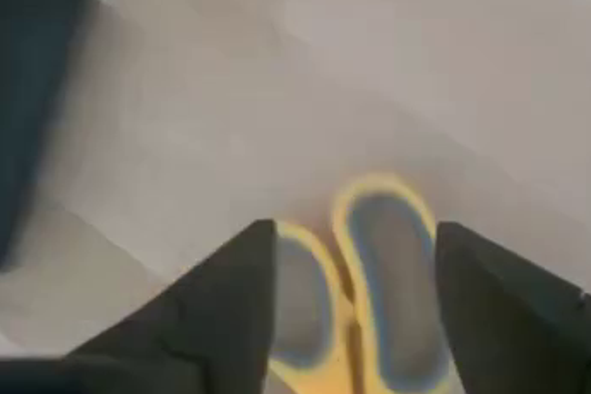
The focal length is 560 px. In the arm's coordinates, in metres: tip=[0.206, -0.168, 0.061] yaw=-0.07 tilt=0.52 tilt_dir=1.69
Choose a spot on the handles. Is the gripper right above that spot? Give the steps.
Handles: pixel (364, 309)
Where the gripper would land: (365, 251)
Offset right in the picture ≈ -0.001 m
Offset up in the picture ≈ -0.018 m
Picture right, in the arm's axes = (cos(yaw), sin(yaw)) = (cos(-0.07), sin(-0.07)) = (0.998, -0.070)
Picture up, in the arm's axes = (-sin(yaw), cos(yaw)) = (0.070, 0.998)
Move = offset right × picture right + offset up × picture up = -0.001 × (0.998, -0.070) + (-0.018) × (0.070, 0.998) = (-0.002, -0.018) m
Target = tip + move = (0.206, -0.168) + (-0.002, -0.018) = (0.204, -0.186) m
Distance to move = √((-0.002)² + (-0.018)²) = 0.018 m
Lined up (within 0.02 m)? 0.018 < 0.02, so yes
